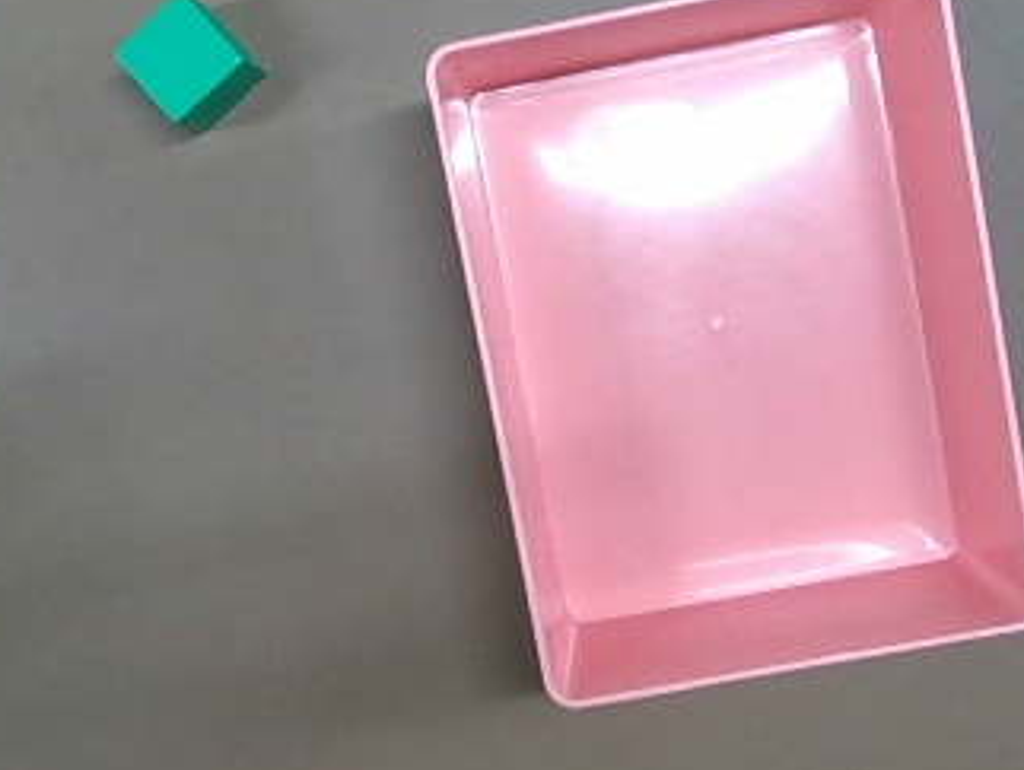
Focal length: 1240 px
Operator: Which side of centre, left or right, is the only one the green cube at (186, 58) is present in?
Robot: Left
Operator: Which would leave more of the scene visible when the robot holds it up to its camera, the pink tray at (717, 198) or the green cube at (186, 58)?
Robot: The green cube
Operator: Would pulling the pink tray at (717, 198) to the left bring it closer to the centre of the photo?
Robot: Yes
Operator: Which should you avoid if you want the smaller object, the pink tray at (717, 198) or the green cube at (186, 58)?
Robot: The pink tray
